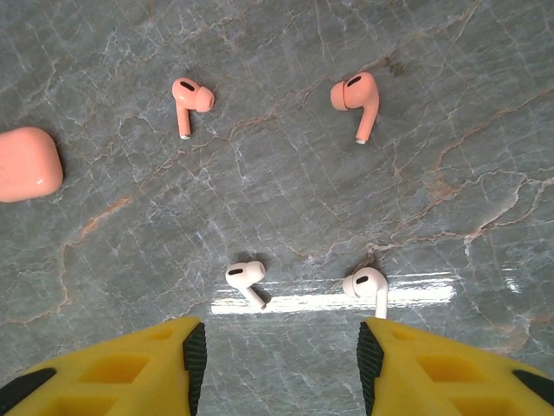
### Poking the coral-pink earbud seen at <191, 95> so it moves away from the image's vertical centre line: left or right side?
right

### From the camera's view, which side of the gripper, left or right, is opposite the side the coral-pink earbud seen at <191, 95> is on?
right

